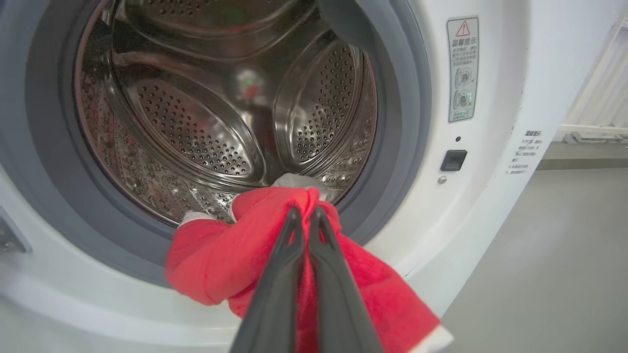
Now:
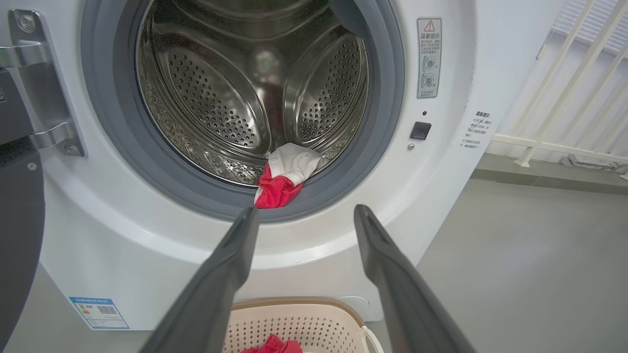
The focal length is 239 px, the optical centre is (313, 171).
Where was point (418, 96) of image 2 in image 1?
[449, 119]
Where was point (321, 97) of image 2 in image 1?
[314, 112]
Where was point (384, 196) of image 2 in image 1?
[412, 238]
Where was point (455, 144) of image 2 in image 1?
[500, 173]
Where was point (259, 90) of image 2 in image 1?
[244, 114]
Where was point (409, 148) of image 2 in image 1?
[440, 181]
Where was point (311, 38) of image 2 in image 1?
[297, 50]
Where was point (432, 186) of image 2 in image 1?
[471, 222]
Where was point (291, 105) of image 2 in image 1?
[283, 126]
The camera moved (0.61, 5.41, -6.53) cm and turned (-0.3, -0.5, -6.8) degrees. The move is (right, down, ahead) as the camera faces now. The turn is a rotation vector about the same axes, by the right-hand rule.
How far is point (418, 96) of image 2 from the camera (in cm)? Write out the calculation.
Match in image 1: (449, 119)
Lens distortion: small
Without the rotation = (449, 119) rotated by (0.3, 0.5, 6.8) degrees = (457, 134)
Parallax in x = 457 - 418 = 39 px
Pixels from centre = 457 - 313 = 144 px
Depth = (focal length * move right - pixels from centre * move ahead) / parallax = (239 * 0.61 - 144 * (-6.53)) / 39 = (145.79 - (-940.32)) / 39 = 1086.11 / 39 = 27.8 cm
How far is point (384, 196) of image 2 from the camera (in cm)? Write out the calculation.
Match in image 1: (412, 238)
Lens distortion: small
Without the rotation = (412, 238) rotated by (0.3, 0.5, 6.8) degrees = (406, 248)
Parallax in y = 248 - 196 = 52 px
Pixels from centre = 248 - 171 = 77 px
Depth = (focal length * move down - pixels from centre * move ahead) / parallax = (239 * 5.41 - 77 * (-6.53)) / 52 = (1292.99 - (-502.81)) / 52 = 1795.8 / 52 = 34.5 cm
